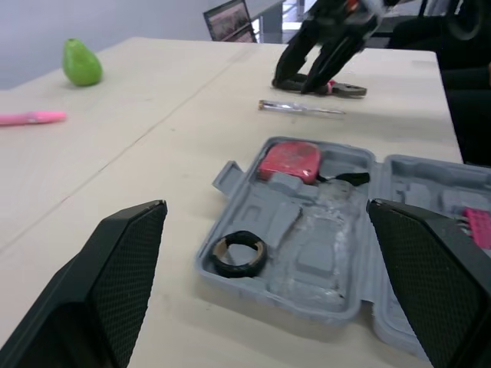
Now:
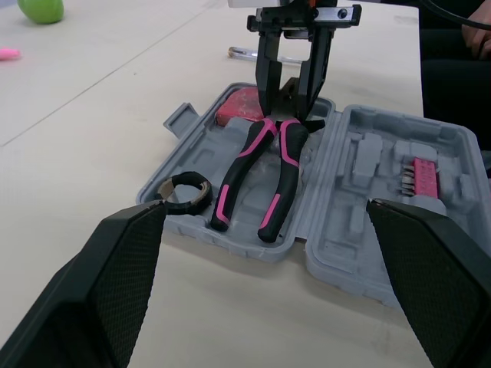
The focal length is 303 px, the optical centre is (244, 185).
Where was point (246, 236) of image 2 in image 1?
[307, 298]
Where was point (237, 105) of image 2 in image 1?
[278, 160]
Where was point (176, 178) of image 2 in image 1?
[229, 237]
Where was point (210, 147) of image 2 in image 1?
[256, 203]
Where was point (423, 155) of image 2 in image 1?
[473, 204]
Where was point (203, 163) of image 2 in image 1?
[252, 220]
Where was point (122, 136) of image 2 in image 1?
[168, 193]
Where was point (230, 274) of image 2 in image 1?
[296, 340]
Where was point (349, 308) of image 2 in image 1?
out of view
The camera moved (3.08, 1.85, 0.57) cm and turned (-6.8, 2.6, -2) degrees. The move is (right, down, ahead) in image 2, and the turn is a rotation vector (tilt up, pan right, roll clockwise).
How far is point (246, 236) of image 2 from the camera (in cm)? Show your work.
Match in image 1: (307, 298)
Lens distortion: small
With the camera's turn undone = (307, 298) rotated by (6.8, -2.6, 2) degrees = (288, 260)
Parallax in x = 288 - 246 = 42 px
Pixels from centre = 288 - 244 = 44 px
Depth = (focal length · move right - pixels from centre · move ahead) / parallax = (303 · 3.08 - 44 · 0.57) / 42 = (933.24 - 25.08) / 42 = 908.16 / 42 = 21.6 cm
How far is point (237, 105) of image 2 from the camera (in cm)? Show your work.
Match in image 1: (278, 160)
Lens distortion: small
With the camera's turn undone = (278, 160) rotated by (6.8, -2.6, 2) degrees = (266, 124)
Parallax in x = 266 - 237 = 29 px
Pixels from centre = 266 - 244 = 22 px
Depth = (focal length · move right - pixels from centre · move ahead) / parallax = (303 · 3.08 - 22 · 0.57) / 29 = (933.24 - 12.54) / 29 = 920.7 / 29 = 31.7 cm
